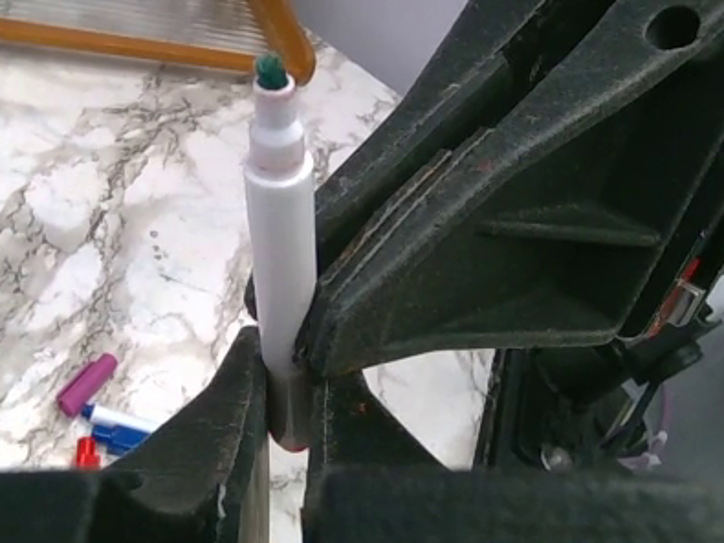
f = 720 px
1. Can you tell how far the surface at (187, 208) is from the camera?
512 millimetres from the camera.
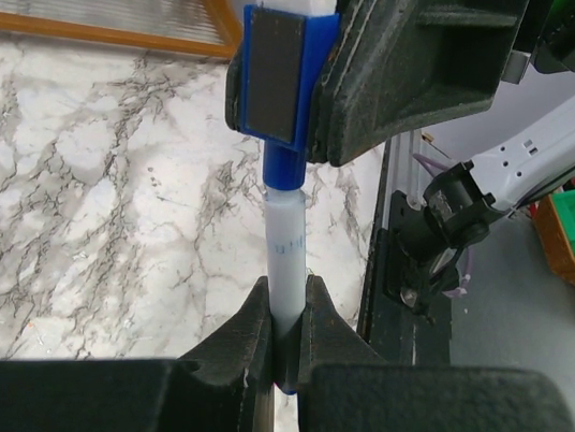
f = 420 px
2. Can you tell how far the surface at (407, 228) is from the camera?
559 millimetres from the camera.
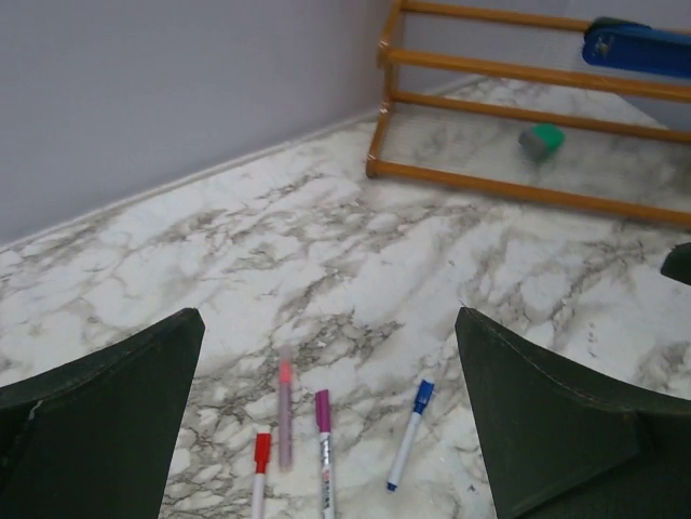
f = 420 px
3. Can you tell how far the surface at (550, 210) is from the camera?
560 millimetres from the camera.
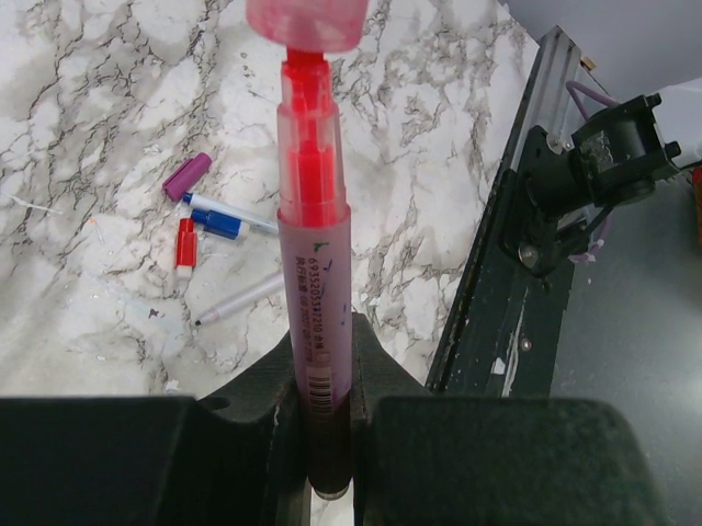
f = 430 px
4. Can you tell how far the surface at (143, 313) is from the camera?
268 millimetres from the camera.
